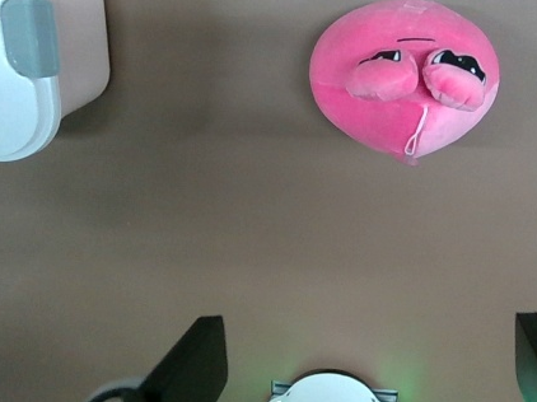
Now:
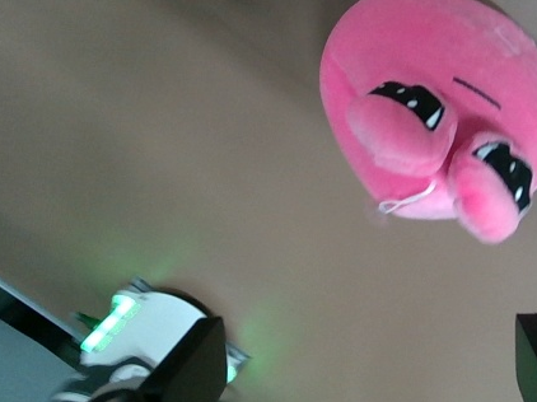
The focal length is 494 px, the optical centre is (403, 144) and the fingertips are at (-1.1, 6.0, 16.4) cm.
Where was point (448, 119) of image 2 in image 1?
[405, 53]
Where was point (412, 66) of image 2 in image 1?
[369, 50]
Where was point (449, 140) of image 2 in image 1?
[413, 64]
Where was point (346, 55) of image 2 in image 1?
[326, 74]
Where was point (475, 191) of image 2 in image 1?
[445, 79]
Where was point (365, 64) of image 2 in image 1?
[341, 69]
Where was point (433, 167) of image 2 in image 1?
[413, 81]
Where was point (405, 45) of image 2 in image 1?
[356, 42]
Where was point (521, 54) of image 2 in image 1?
[428, 8]
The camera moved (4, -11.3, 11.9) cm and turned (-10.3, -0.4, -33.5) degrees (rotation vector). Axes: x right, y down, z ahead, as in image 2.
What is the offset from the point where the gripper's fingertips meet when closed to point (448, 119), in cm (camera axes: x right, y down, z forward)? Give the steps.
Match in image 1: (405, 53)
Lens distortion: small
Without the rotation = (405, 53) rotated by (10.3, 0.4, 33.5) degrees = (487, -19)
Shift in y = -19 - 119 = -138 px
Pixels from centre = -19 - 144 = -163 px
Depth = (focal length × move down - pixels from centre × move ahead) / shift = (494 × (-11.3) - (-163) × 11.9) / (-138) = (-5582.2 - (-1939.7)) / (-138) = -3642.5 / (-138) = 26.4 cm
Right of the camera = (x - centre x) × depth / focal length = (448 - 403) × 26.4 / 494 = 2.4 cm
Down from the camera = (y - centre y) × depth / focal length = (119 - 144) × 26.4 / 494 = -1.3 cm
From the fingertips = (right, down, depth) - fingertips = (2.4, -1.3, 26.4) - (-1.1, 6.0, 16.4) = (3.5, -7.3, 10.0) cm
Between the fingers? no
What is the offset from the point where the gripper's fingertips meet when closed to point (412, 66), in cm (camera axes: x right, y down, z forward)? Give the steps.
Match in image 1: (369, 50)
Lens distortion: small
Without the rotation = (369, 50) rotated by (10.3, 0.4, 33.5) degrees = (457, -44)
Shift in y = -44 - 66 = -110 px
Pixels from centre = -44 - 144 = -188 px
Depth = (focal length × move down - pixels from centre × move ahead) / shift = (494 × (-11.3) - (-188) × 11.9) / (-110) = (-5582.2 - (-2237.2)) / (-110) = -3345 / (-110) = 30.4 cm
Right of the camera = (x - centre x) × depth / focal length = (412 - 403) × 30.4 / 494 = 0.6 cm
Down from the camera = (y - centre y) × depth / focal length = (66 - 144) × 30.4 / 494 = -4.8 cm
From the fingertips = (right, down, depth) - fingertips = (0.6, -4.8, 30.4) - (-1.1, 6.0, 16.4) = (1.7, -10.8, 14.0) cm
Between the fingers? no
